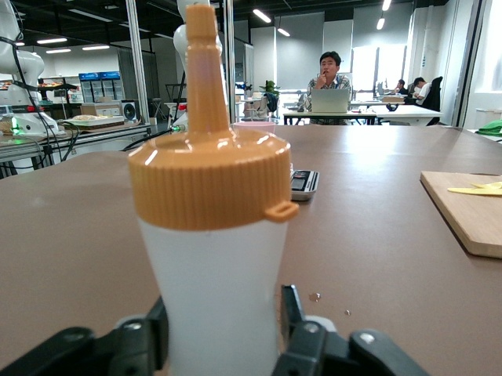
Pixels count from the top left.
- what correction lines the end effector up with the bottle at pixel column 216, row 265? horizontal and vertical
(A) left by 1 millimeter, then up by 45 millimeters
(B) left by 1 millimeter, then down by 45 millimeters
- A
